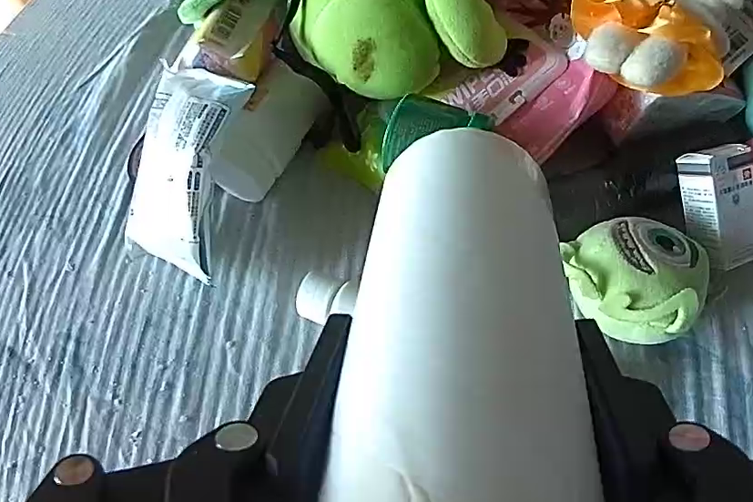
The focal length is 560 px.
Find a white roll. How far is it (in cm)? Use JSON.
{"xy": [460, 490], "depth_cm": 6.5}
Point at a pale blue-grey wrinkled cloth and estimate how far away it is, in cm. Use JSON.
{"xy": [20, 338], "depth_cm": 25.2}
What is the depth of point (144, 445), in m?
0.228
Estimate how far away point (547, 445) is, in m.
0.074
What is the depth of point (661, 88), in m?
0.245
